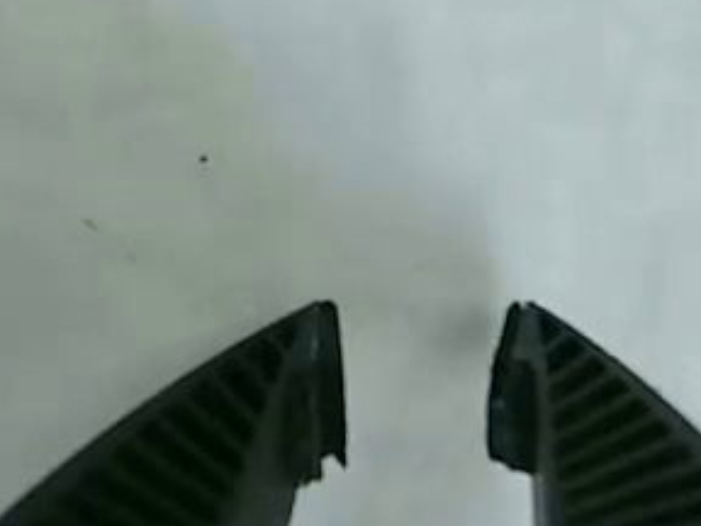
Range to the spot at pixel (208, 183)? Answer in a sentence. I'd say 12.7 centimeters.
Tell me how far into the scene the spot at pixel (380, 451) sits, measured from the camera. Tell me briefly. About 13.5 centimeters from the camera.
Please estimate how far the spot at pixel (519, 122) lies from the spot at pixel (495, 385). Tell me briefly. Best guess: 2.9 centimeters.
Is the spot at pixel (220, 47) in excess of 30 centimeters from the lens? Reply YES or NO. NO.
